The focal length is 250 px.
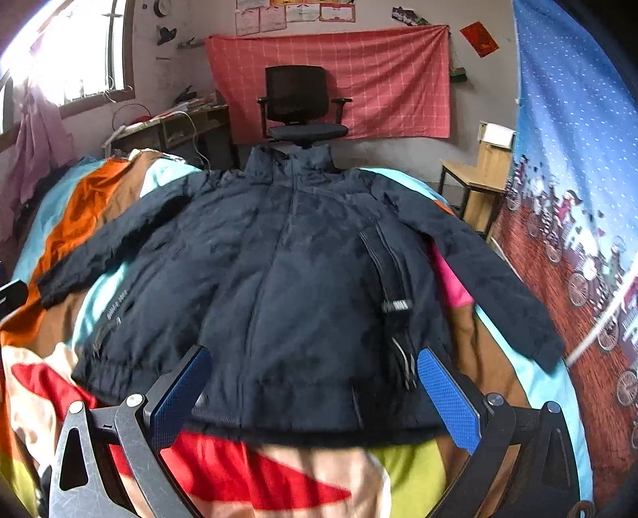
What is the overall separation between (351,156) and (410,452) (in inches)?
78.54

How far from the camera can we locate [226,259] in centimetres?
32.3

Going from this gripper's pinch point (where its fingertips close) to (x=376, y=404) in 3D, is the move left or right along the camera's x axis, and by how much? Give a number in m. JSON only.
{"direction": "right", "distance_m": 0.052}

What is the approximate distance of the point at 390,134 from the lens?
1.648 meters

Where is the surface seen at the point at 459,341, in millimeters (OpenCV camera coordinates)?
(188, 85, 274)

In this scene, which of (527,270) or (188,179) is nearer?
(188,179)

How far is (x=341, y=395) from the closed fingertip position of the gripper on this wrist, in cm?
8.6

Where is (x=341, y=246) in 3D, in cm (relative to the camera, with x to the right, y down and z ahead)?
(3.4, -3.9, 32.4)

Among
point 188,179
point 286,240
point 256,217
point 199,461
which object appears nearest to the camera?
point 199,461

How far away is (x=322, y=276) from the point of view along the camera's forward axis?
260 mm

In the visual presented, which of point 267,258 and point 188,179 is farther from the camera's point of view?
point 188,179

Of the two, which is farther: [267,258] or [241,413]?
[267,258]

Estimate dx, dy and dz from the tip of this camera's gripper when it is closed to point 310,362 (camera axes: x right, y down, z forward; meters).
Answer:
(-0.005, 0.037, 0.070)

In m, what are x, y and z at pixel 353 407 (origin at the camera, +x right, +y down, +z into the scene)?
(0.031, 0.108, 0.180)

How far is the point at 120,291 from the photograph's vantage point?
0.292 metres

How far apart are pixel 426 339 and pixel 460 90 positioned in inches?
85.89

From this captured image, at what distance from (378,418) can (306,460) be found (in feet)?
0.257

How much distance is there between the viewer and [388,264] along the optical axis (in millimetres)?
314

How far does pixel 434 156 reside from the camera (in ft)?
5.677

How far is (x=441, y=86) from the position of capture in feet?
4.306

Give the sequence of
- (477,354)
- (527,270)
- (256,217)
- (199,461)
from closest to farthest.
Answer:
1. (199,461)
2. (477,354)
3. (256,217)
4. (527,270)

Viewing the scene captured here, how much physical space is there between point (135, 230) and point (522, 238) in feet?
4.070

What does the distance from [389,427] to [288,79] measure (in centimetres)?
185.2

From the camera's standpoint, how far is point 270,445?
7.36 inches

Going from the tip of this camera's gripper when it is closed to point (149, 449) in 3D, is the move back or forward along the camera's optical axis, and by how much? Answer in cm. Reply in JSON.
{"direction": "back", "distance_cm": 8.7}

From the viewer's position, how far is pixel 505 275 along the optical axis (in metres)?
0.293

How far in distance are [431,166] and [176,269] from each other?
2.114m
